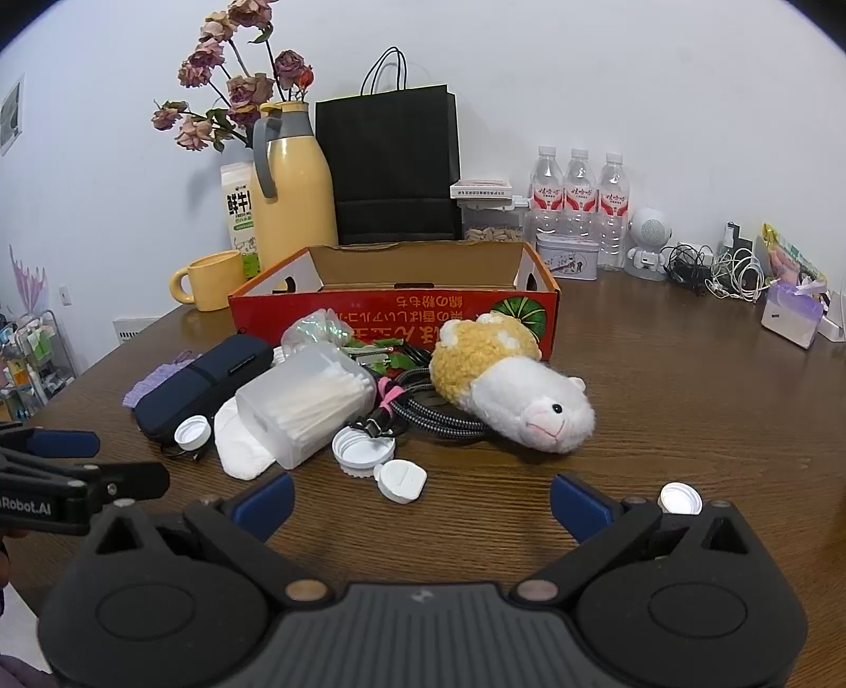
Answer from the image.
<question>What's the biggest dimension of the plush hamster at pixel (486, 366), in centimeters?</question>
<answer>11.9 centimeters</answer>
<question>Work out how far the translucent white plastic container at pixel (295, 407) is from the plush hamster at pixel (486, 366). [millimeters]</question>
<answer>125 millimeters</answer>
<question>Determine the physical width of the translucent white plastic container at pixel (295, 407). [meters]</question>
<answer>0.090 meters</answer>
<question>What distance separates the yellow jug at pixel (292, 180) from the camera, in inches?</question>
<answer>20.1 inches</answer>
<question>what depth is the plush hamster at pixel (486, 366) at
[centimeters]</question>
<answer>24.5 centimeters</answer>
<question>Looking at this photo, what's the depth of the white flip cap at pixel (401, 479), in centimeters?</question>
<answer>22.8 centimeters</answer>
